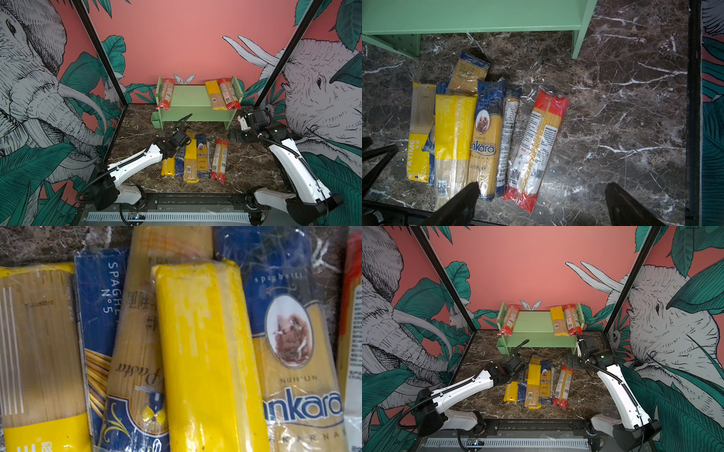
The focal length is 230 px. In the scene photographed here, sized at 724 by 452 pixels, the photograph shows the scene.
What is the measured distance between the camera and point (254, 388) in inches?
7.79

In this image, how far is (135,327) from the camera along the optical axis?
0.601ft

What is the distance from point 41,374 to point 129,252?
0.440ft

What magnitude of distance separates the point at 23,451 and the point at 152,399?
0.392 feet

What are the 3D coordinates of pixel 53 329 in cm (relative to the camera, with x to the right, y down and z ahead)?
(-11.6, -0.8, 18.9)

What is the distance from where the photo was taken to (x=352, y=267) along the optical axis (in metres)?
0.298

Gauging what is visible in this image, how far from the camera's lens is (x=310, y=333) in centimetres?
22.3

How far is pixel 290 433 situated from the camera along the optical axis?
21.0 cm

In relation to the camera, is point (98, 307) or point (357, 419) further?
point (357, 419)

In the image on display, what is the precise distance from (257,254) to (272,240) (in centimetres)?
1.7

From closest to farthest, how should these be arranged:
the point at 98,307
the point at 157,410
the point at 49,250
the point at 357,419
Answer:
the point at 157,410 → the point at 98,307 → the point at 49,250 → the point at 357,419

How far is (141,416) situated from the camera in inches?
6.79

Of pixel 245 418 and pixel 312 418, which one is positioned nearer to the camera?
pixel 245 418

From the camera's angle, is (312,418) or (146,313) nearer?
(146,313)

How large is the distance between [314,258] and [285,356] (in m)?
0.148

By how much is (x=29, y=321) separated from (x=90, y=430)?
0.109 m

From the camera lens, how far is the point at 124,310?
18.9 cm

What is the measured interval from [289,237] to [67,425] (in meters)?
0.245

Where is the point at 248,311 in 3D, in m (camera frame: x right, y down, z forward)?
(0.053, -0.021, 0.217)

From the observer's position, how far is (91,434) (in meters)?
0.191

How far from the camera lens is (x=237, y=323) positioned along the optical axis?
0.639 ft

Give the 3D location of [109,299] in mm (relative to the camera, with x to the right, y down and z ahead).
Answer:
(-65, -34, 201)

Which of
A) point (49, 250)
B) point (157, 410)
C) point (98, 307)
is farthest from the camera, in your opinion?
point (49, 250)
